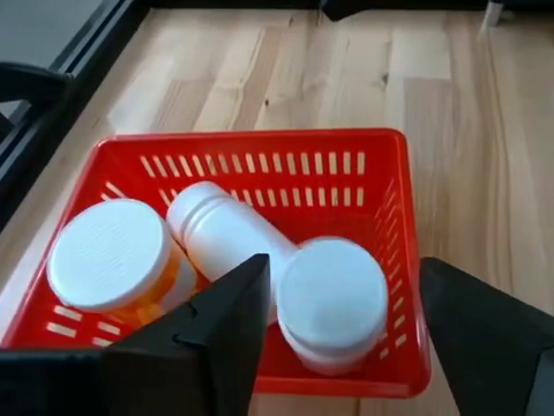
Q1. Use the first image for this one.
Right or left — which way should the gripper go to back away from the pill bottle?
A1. right

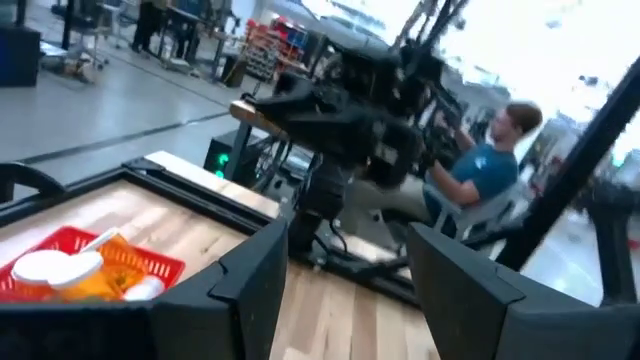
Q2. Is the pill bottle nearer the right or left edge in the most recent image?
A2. left

